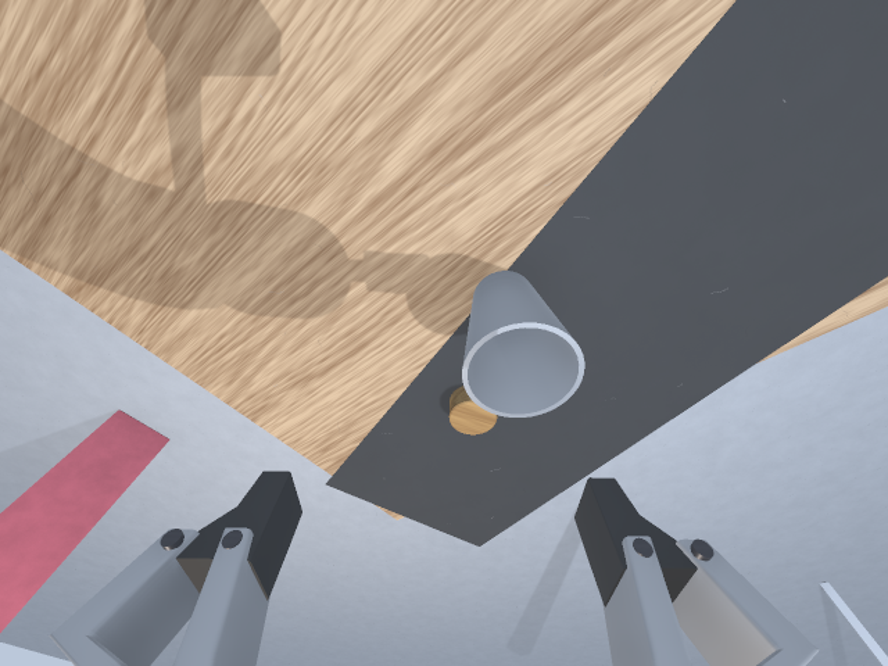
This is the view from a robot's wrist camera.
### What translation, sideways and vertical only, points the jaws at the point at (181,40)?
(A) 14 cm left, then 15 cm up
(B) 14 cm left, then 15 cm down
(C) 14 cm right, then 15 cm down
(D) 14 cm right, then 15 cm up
(A)

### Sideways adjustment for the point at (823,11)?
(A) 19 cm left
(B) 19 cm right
(B)

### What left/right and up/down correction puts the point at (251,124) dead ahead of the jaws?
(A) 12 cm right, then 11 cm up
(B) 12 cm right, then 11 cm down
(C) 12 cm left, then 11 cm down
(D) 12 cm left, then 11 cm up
(D)

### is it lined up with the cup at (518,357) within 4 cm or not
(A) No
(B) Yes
(A)

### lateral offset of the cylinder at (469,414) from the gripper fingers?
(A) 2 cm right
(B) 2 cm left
(A)

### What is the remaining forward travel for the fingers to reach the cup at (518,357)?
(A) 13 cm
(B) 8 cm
(A)

